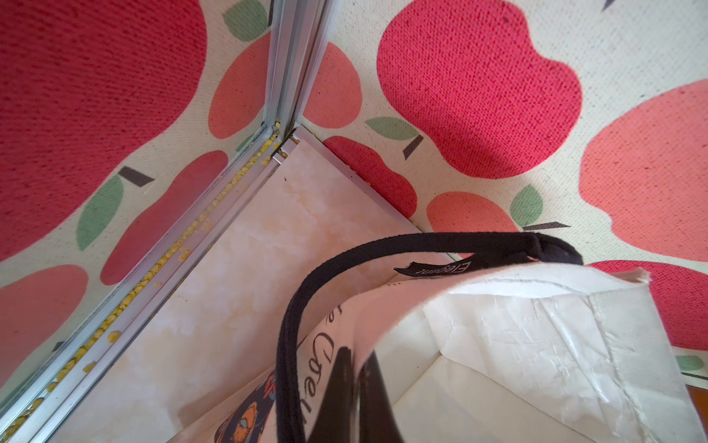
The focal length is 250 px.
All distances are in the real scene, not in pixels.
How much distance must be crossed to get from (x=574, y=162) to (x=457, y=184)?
0.112m

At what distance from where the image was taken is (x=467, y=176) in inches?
11.61

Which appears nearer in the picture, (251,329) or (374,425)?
(374,425)

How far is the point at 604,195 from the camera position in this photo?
23.0cm

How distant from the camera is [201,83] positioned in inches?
7.65

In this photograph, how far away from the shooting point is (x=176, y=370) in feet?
0.840

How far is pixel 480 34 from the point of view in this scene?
0.614 feet

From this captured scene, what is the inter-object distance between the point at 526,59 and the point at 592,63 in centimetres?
3.9

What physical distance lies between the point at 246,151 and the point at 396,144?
0.219m

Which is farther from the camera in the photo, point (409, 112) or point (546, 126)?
point (409, 112)

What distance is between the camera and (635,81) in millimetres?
164

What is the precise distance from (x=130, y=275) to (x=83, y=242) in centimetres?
13.1

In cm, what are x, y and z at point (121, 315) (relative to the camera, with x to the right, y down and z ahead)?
(-26.1, 10.5, 28.4)

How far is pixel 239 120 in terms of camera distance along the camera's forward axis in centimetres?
30.3

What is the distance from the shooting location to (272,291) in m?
0.306

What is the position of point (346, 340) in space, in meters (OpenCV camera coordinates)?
(-0.001, 0.040, 0.087)

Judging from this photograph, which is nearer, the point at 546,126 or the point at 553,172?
the point at 546,126
